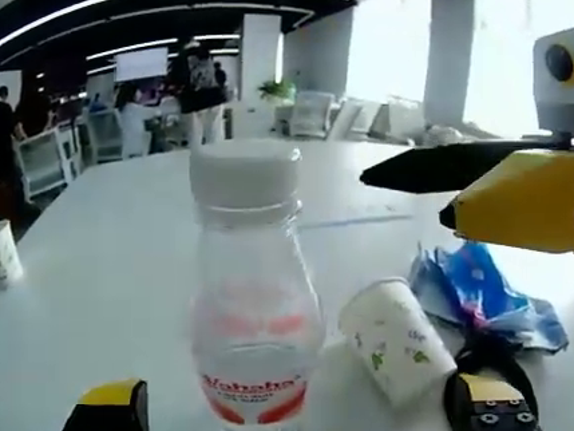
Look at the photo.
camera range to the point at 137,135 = 241 cm.
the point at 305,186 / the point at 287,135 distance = 267 cm.
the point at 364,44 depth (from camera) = 346 cm.
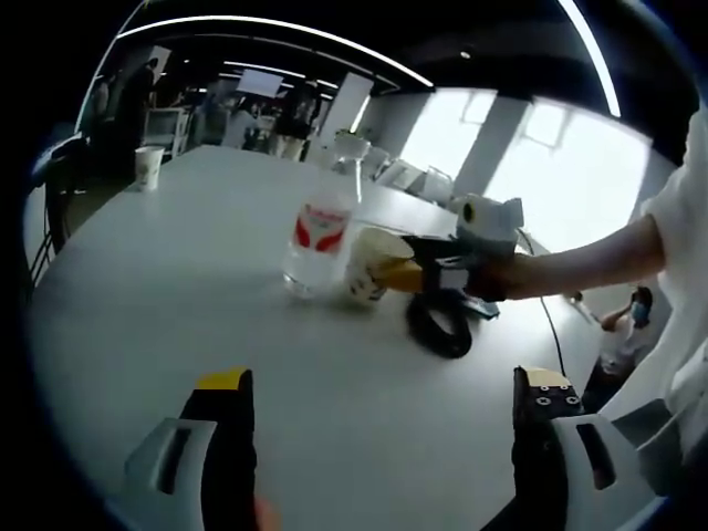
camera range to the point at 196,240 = 25 cm.
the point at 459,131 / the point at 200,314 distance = 388 cm.
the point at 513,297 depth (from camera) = 28 cm.
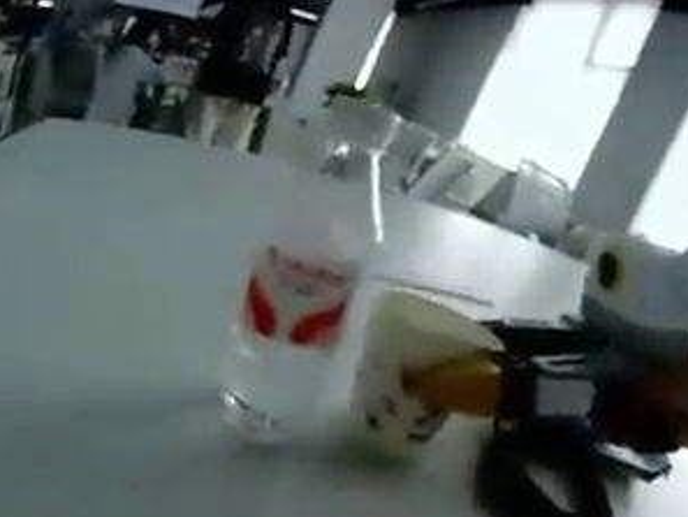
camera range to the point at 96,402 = 23 cm.
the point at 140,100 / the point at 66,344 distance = 284 cm.
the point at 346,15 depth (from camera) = 534 cm.
